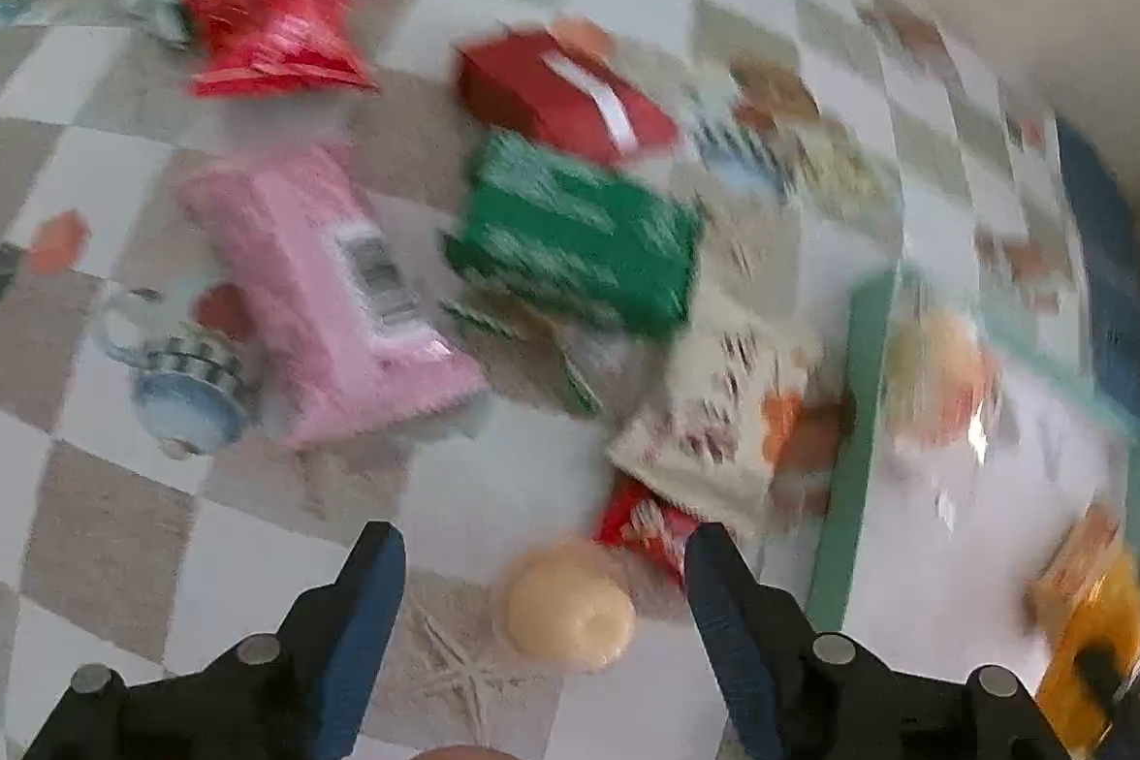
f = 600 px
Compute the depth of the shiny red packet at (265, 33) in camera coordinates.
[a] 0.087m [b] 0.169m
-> b
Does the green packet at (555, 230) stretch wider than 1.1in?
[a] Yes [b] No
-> a
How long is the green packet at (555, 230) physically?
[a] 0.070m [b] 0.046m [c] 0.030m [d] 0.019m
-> a
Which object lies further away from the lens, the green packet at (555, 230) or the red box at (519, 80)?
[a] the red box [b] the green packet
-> a
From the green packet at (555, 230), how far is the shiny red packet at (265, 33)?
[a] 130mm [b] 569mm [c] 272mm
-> a
